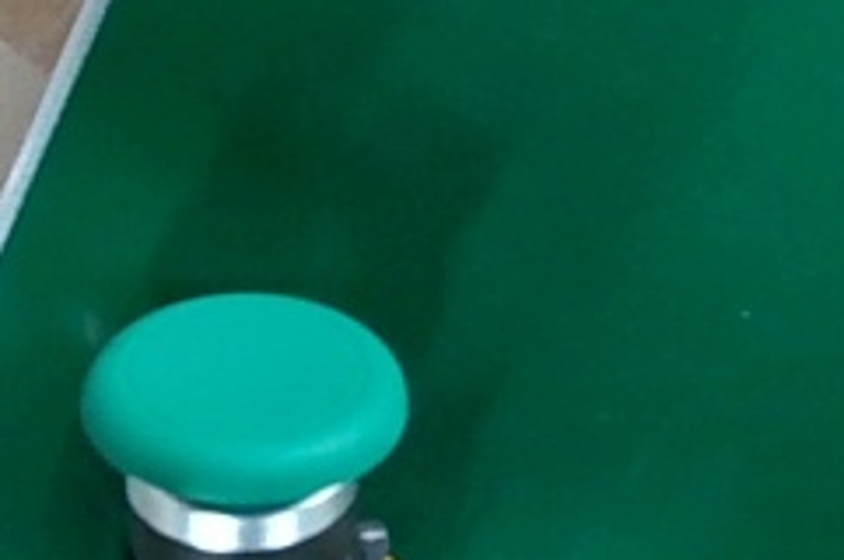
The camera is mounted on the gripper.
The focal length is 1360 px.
> Do you know how wide the green-capped button at (x=246, y=404) is?
A) 13 millimetres B) 34 millimetres C) 21 millimetres
B) 34 millimetres
